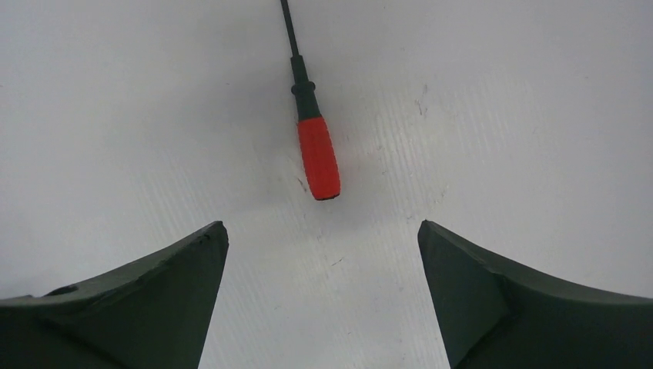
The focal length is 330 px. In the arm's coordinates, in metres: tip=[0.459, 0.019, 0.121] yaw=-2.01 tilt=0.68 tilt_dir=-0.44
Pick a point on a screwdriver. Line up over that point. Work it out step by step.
Screwdriver: pixel (318, 157)
Where the gripper would land: (324, 191)
Gap right in the picture ≈ -0.004 m
Gap up in the picture ≈ 0.023 m
Picture right, in the arm's axes = (cos(yaw), sin(yaw)) = (cos(-2.01), sin(-2.01)) = (-0.425, -0.905)
Picture up, in the arm's axes = (-sin(yaw), cos(yaw)) = (0.905, -0.425)
Move = gap right × picture right + gap up × picture up = -0.004 × (-0.425, -0.905) + 0.023 × (0.905, -0.425) = (0.023, -0.006) m
Goal = tip + move = (0.459, 0.019) + (0.023, -0.006) = (0.482, 0.013) m
Length of the move = √(0.023² + (-0.006)²) = 0.024 m
Already lined up (within 0.02 m)? 0.024 ≥ 0.02, so no
